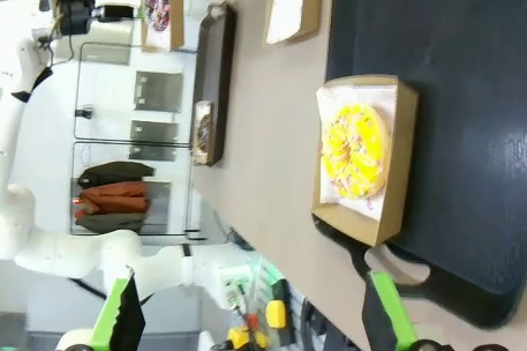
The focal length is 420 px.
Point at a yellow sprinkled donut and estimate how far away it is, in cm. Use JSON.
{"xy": [358, 137], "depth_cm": 37.8}
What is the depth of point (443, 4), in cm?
31.1
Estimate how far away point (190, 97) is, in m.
4.328
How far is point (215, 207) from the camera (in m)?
0.982
